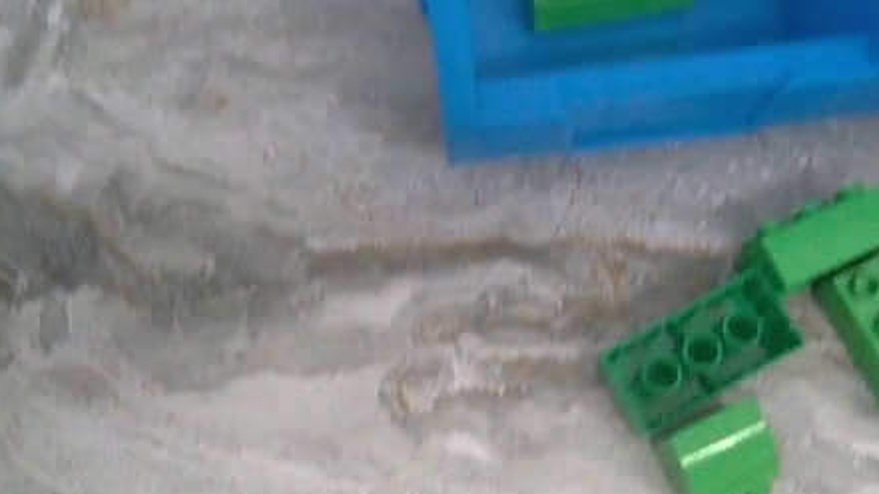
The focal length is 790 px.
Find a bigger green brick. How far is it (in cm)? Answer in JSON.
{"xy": [682, 361], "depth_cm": 26.9}
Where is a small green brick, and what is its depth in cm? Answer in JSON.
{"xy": [806, 247], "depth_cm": 26.1}
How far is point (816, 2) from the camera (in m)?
0.282
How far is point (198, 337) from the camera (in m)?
0.298
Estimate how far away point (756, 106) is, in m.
0.265
